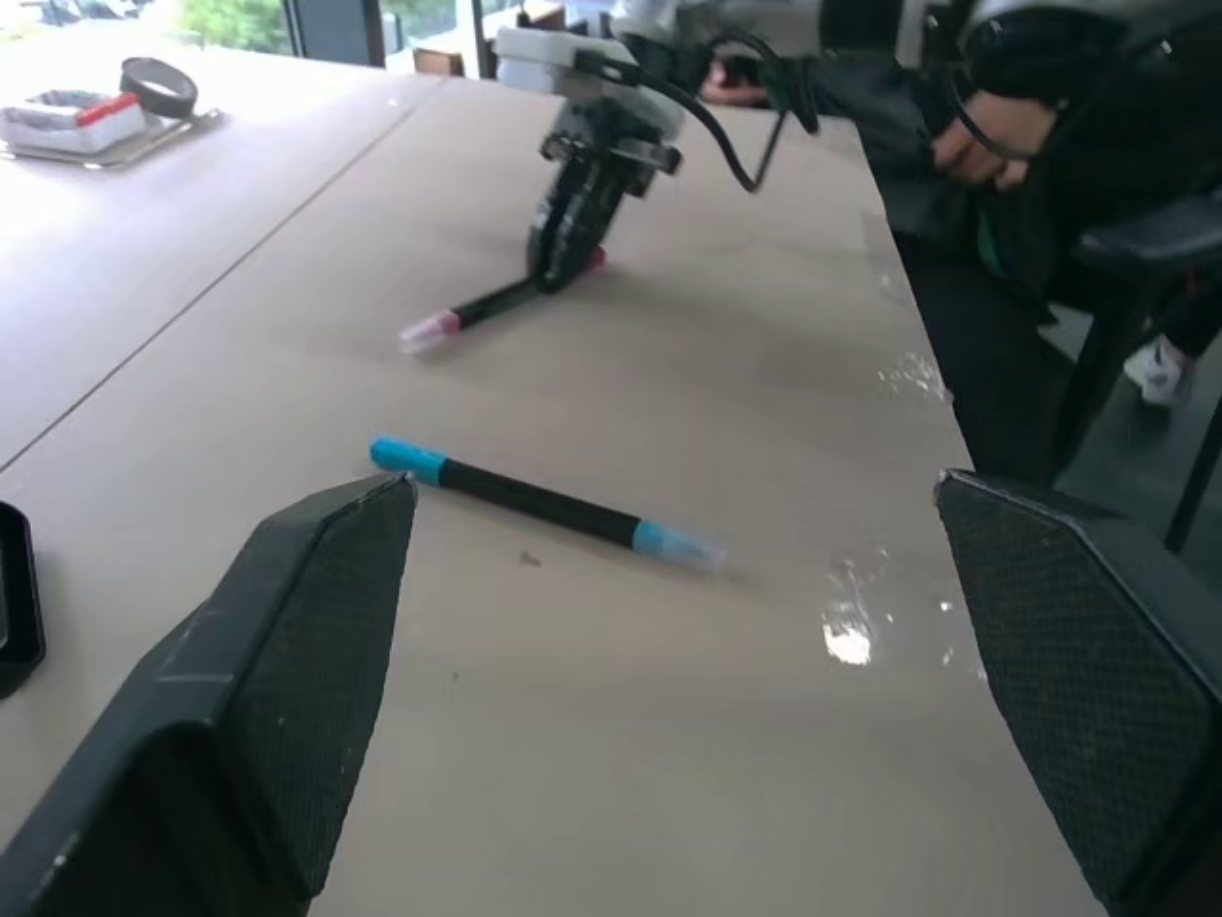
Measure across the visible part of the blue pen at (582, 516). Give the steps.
True span ~ 13.8 cm
Opposite edges: (372, 449), (721, 561)
Apparent span = sqrt((721 - 372)**2 + (561 - 449)**2) = 367 px
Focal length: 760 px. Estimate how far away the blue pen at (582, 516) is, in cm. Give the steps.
Depth = focal length * true span / apparent span = 760 * 13.8 / 367 = 28.6 cm
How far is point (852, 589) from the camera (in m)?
0.262
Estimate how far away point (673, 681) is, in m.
0.229
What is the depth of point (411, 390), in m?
0.330
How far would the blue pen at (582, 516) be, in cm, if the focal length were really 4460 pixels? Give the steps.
Depth = focal length * true span / apparent span = 4460 * 13.8 / 367 = 167.7 cm
